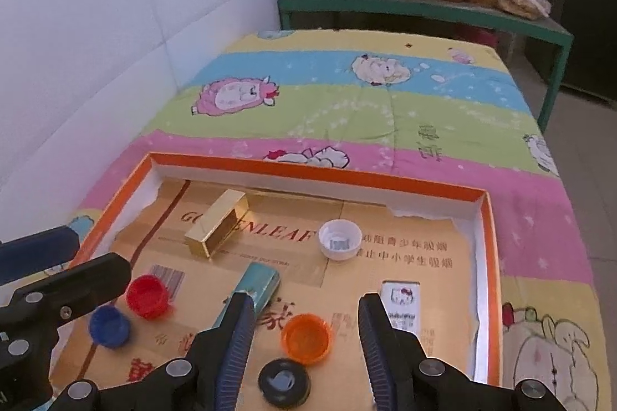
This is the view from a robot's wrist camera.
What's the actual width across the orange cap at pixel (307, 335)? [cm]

3.0 cm

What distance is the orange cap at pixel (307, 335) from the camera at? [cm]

19.7 cm

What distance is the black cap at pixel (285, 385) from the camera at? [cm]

17.3 cm

